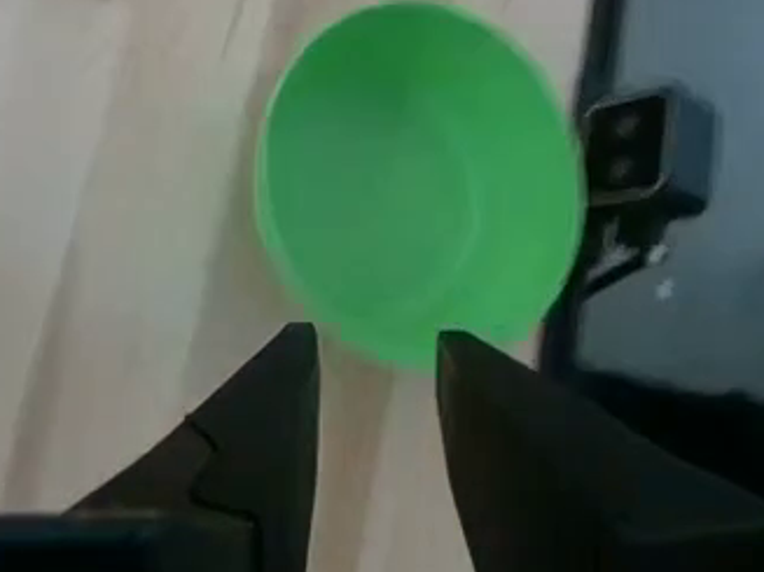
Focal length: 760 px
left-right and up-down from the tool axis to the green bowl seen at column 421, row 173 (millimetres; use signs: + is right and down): 33, 25
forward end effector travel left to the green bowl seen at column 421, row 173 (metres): 0.189
